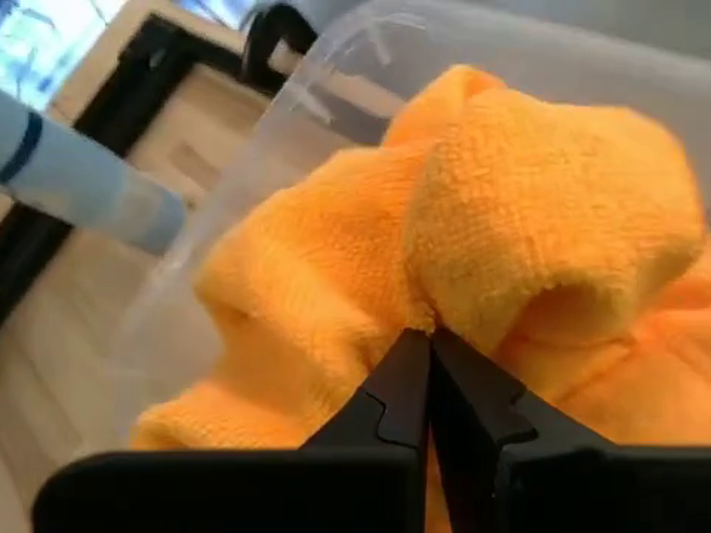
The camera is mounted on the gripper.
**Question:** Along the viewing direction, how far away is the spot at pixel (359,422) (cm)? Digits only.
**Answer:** 6.4

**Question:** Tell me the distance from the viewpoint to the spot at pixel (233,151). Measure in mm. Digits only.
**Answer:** 402

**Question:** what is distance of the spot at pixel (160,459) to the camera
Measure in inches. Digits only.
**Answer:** 1.4

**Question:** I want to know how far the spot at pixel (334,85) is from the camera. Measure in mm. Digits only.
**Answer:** 189

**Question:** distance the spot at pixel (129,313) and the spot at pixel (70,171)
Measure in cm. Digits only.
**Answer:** 11.3

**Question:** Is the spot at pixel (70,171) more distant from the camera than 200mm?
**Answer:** yes

